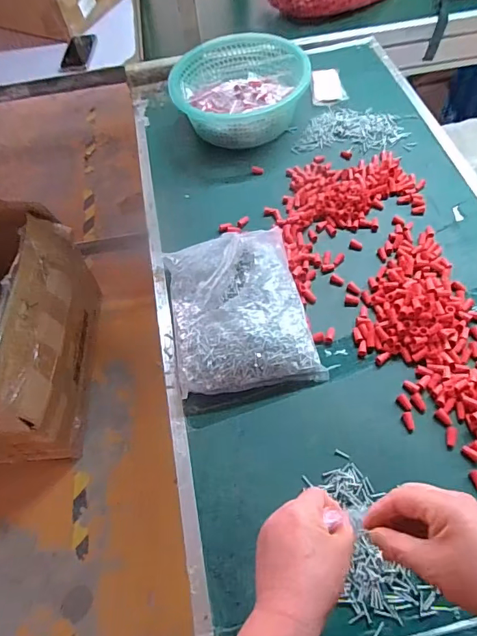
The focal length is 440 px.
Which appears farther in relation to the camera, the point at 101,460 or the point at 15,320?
the point at 101,460

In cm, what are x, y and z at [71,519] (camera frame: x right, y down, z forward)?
(-47.7, 57.3, 125.4)

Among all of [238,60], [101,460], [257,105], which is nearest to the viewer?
[257,105]

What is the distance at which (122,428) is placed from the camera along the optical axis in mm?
1434

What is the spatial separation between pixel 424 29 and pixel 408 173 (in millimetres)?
541

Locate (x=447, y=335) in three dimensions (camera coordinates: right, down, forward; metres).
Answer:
(0.300, 0.025, 0.632)

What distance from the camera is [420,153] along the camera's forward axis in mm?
845

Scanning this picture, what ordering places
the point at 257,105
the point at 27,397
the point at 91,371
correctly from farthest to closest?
the point at 91,371
the point at 27,397
the point at 257,105

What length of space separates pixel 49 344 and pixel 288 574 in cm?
97.4

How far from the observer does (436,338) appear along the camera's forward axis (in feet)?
2.068

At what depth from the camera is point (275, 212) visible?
0.788 meters

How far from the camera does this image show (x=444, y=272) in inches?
27.47

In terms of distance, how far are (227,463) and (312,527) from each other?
21.9 centimetres

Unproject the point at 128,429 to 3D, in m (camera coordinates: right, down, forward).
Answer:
(-0.361, 0.365, 1.443)

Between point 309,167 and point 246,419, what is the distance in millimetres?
499

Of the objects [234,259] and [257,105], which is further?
[257,105]

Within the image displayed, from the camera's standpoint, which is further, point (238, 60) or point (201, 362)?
point (238, 60)

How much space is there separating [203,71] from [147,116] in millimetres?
159

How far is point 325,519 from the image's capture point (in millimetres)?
394

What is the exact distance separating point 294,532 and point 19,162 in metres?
2.283

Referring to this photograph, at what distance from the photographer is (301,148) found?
0.878 metres

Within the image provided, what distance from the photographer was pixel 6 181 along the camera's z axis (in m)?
2.034

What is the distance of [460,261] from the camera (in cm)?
71.9
